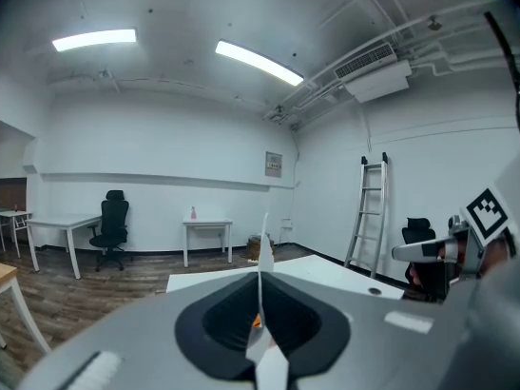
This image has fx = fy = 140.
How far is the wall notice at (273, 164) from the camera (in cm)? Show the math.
Physical size ≈ 50.0 cm
Edge pixels: (273, 153), (273, 177)
Size in pixels = 177 − 153 = 24 px
Depth = focal length × physical size / size in pixels = 140 × 50.0 / 24 = 291.7 cm
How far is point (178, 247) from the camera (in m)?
2.215
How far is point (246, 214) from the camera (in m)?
2.730
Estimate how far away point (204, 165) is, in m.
2.266
